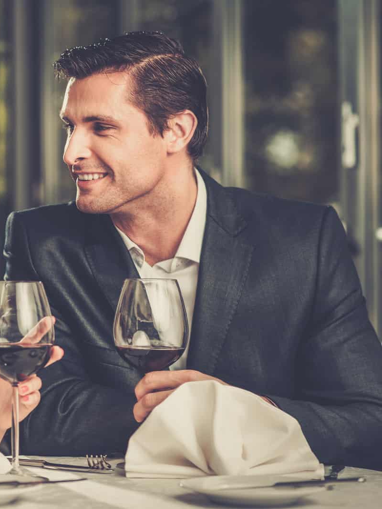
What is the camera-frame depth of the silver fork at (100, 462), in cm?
207.3
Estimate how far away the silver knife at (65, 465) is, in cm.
205.9
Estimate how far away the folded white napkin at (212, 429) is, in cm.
200.0
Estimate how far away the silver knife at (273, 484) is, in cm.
186.2
